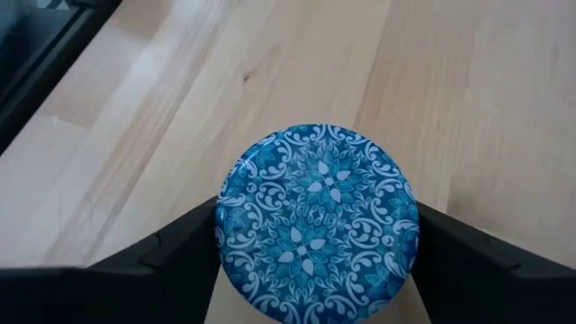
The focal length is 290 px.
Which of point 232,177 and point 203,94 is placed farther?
point 203,94

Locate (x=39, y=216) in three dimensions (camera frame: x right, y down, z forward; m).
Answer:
(-0.126, 0.029, 0.148)

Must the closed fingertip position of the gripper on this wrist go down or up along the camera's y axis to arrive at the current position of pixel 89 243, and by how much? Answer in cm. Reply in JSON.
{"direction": "down", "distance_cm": 2.1}

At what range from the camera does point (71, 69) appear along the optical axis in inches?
7.52

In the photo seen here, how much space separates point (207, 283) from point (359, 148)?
6.2 cm

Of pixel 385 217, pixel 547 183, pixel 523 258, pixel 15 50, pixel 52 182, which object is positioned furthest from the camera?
pixel 15 50

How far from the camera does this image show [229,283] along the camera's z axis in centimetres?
12.1

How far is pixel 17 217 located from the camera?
150 millimetres

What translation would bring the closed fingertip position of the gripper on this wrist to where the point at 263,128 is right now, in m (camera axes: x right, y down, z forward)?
(-0.023, -0.035, 0.040)

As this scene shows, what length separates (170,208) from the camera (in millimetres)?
139

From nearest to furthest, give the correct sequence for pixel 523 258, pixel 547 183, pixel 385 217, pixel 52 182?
pixel 523 258 → pixel 385 217 → pixel 547 183 → pixel 52 182

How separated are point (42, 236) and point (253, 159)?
12.7cm

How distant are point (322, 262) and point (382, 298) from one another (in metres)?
0.018

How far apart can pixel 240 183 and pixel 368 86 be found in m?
0.094

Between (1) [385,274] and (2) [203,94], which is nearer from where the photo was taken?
(1) [385,274]

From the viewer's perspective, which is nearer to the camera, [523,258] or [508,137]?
[523,258]

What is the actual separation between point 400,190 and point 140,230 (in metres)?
0.116

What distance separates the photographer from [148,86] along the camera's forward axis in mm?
174

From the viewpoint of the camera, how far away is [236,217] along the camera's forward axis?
3.42 inches

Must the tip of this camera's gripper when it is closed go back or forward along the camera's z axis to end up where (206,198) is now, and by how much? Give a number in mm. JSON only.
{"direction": "forward", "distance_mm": 29}

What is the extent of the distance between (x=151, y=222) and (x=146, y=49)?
4.56 inches

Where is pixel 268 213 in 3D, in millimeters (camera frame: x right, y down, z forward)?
(-5, 16, 87)

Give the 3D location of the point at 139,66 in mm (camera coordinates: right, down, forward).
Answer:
(-93, -59, 182)

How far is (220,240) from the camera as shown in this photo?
0.086m

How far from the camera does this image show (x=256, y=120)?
152 millimetres

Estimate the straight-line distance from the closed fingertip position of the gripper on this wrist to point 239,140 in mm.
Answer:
59

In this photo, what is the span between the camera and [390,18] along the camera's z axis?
168 millimetres
